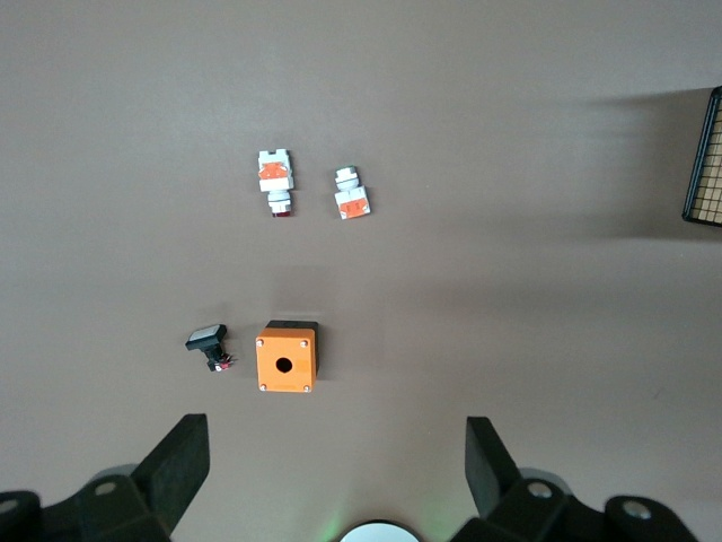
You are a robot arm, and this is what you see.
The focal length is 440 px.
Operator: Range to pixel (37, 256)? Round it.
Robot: Approximately 62 centimetres.
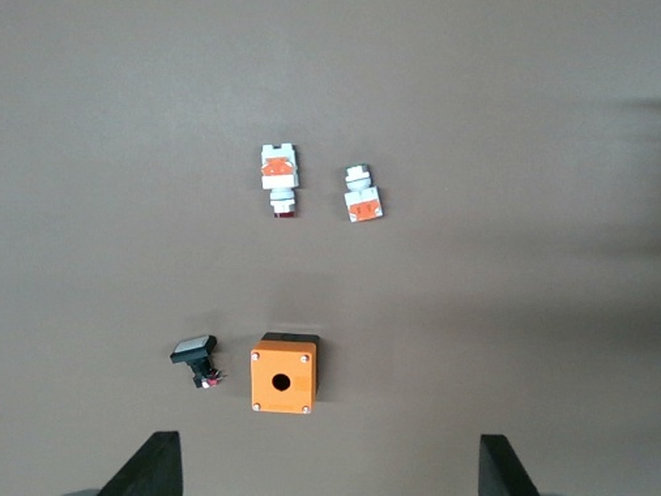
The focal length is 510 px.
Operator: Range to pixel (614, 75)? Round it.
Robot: Approximately 55 centimetres.
